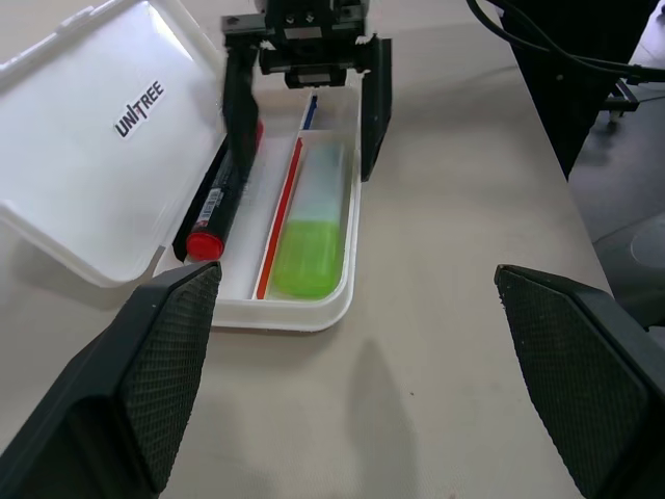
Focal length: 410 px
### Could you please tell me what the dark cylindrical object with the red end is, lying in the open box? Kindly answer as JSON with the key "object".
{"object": "marker"}

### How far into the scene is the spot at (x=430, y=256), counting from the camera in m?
approximately 0.195m

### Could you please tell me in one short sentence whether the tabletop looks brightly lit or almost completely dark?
The tabletop looks brightly lit.

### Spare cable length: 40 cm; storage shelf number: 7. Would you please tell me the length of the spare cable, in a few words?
It is 40 cm.

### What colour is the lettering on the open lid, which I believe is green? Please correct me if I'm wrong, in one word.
Black

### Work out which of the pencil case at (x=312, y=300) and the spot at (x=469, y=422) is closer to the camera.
the spot at (x=469, y=422)

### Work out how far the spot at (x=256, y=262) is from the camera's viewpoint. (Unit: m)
approximately 0.200m

